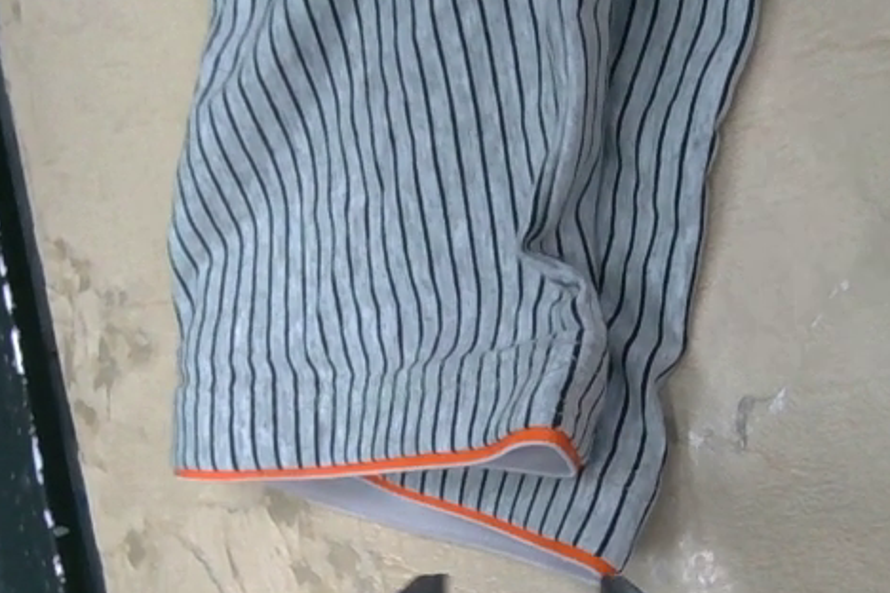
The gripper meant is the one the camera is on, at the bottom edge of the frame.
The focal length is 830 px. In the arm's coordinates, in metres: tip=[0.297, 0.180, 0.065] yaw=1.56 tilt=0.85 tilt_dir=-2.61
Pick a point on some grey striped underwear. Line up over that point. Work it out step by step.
Grey striped underwear: at (472, 69)
Where the gripper would land: (613, 542)
Gap right in the image ≈ -0.040 m
Gap up in the image ≈ 0.112 m
Image right, in the arm's axes = (cos(yaw), sin(yaw)) = (cos(1.56), sin(1.56)) = (0.011, 1.000)
Image up, in the arm's axes = (-sin(yaw), cos(yaw)) = (-1.000, 0.011)
Move = gap right × image right + gap up × image up = -0.040 × (0.011, 1.000) + 0.112 × (-1.000, 0.011) = (-0.112, -0.039) m
Target = tip + move = (0.297, 0.180) + (-0.112, -0.039) = (0.185, 0.141) m
Length of the move = √((-0.112)² + (-0.039)²) = 0.119 m
Lined up before the move (within 0.02 m)? 0.119 ≥ 0.02, so no
